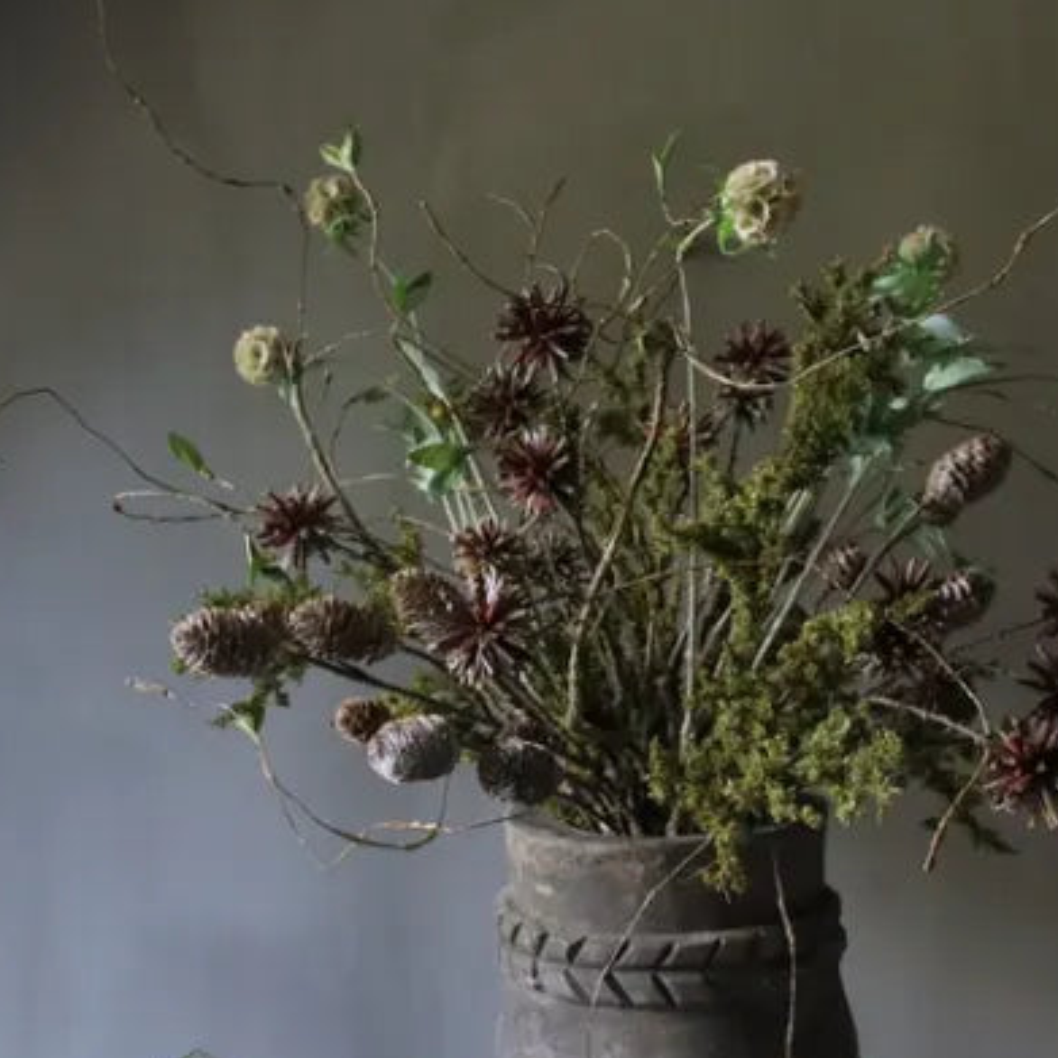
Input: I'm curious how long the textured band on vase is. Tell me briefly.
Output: Roughly 0.18 metres.
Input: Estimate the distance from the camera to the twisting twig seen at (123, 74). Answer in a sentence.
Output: I'd say 1.78 metres.
